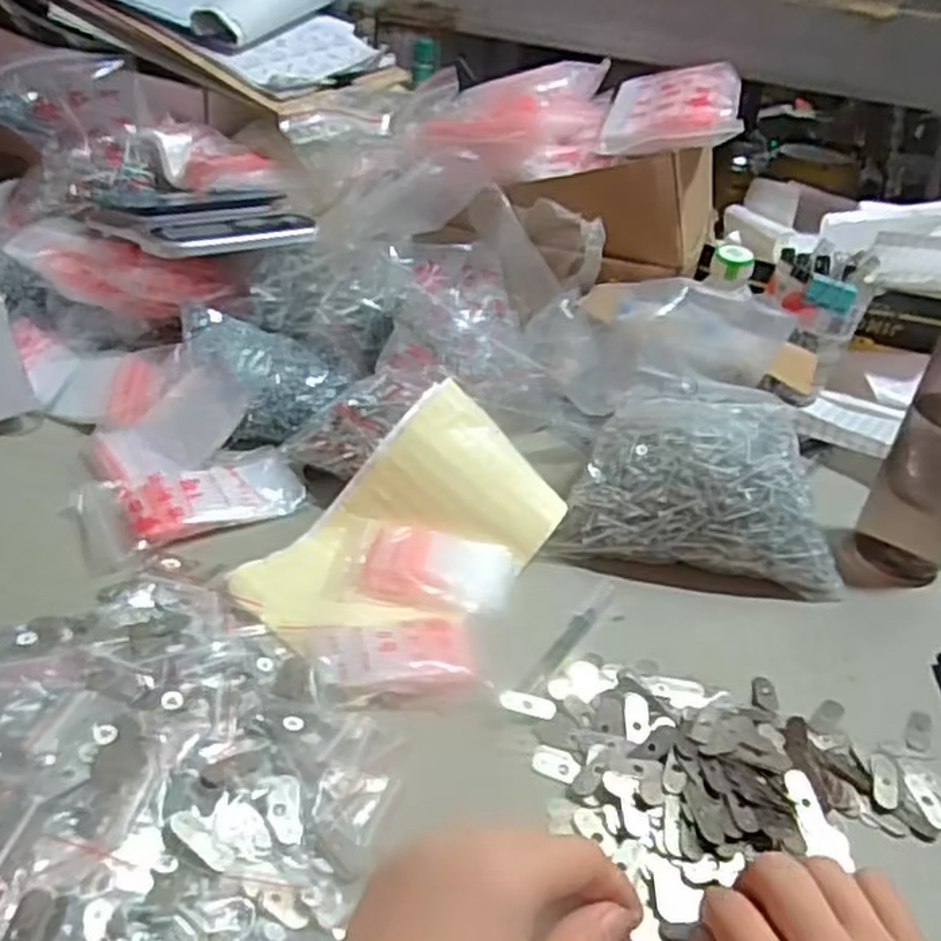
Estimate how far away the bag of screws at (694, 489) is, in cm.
60.0
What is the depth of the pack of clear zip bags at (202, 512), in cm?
58.0
